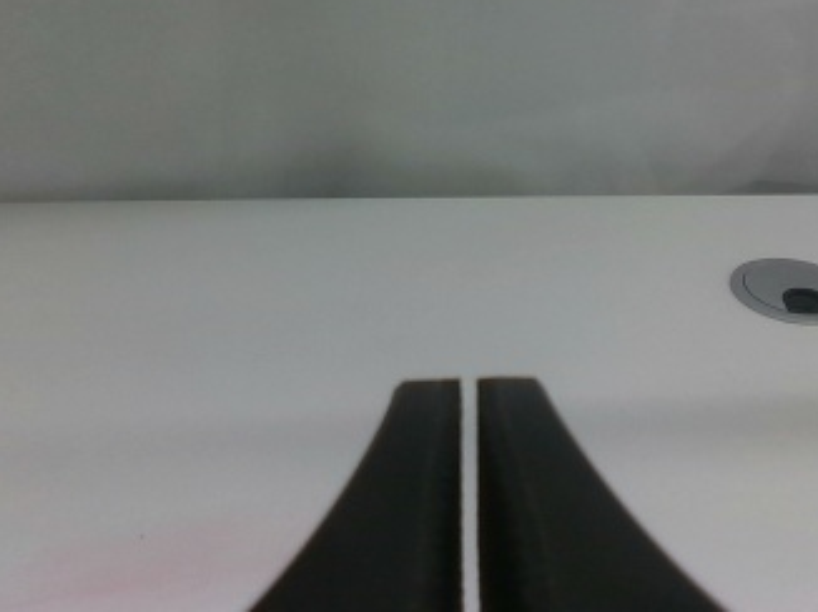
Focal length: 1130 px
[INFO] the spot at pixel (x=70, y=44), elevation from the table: 8.4 cm
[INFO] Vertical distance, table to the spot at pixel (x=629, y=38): 8.5 cm
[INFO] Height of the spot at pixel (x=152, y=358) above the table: 0.0 cm
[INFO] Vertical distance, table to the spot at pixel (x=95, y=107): 5.0 cm
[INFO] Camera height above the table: 26.8 cm
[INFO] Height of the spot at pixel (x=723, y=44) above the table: 8.1 cm
